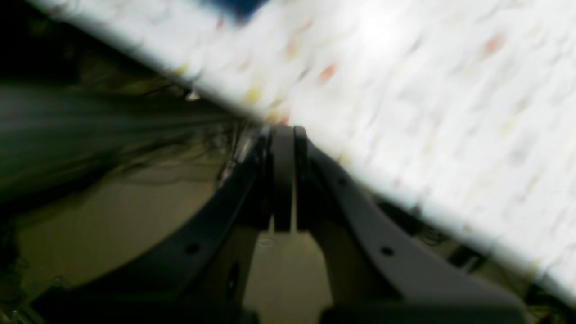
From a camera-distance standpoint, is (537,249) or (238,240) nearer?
(238,240)

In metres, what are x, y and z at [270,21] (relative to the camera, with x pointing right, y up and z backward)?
(-0.013, 0.105, -0.183)

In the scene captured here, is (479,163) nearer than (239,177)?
No

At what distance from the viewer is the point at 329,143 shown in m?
0.195

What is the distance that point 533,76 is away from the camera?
166 mm

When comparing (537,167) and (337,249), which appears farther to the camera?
(537,167)

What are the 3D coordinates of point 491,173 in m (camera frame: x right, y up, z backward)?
(0.153, -0.009, -0.185)

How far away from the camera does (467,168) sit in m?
0.186

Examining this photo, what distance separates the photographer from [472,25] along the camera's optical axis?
16.6 cm

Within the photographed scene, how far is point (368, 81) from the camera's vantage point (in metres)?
0.183

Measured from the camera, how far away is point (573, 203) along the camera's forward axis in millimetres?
181

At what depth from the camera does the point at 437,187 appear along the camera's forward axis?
0.627 ft

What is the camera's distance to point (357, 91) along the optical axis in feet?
0.610

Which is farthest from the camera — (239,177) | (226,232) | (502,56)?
(502,56)

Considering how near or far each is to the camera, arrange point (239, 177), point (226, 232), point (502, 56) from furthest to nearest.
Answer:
point (502, 56) > point (239, 177) > point (226, 232)

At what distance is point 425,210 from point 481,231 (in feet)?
0.150

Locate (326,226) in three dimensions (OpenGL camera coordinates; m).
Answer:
(0.013, -0.021, -0.081)

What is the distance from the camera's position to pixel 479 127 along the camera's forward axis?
0.587 ft

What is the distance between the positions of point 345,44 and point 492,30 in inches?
3.83

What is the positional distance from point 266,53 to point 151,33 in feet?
0.298

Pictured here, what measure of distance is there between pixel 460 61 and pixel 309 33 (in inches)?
4.24

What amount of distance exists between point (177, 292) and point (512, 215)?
0.793 ft

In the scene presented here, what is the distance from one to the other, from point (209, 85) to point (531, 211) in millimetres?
269
